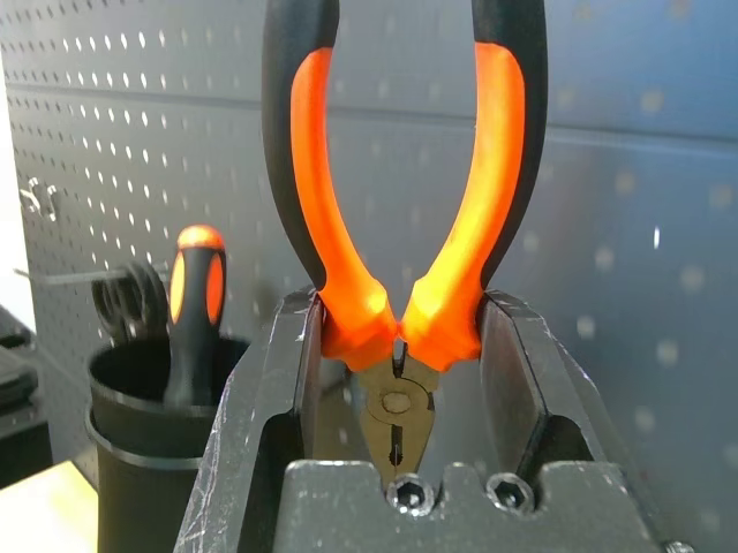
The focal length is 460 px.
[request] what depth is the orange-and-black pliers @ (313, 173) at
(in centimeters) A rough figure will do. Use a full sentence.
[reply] The depth of the orange-and-black pliers @ (313, 173) is 11 cm.
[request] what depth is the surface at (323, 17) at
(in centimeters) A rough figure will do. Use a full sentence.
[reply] The depth of the surface at (323, 17) is 10 cm.
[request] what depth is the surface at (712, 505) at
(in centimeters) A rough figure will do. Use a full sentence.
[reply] The depth of the surface at (712, 505) is 14 cm.
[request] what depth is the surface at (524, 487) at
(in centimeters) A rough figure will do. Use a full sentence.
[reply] The depth of the surface at (524, 487) is 7 cm.
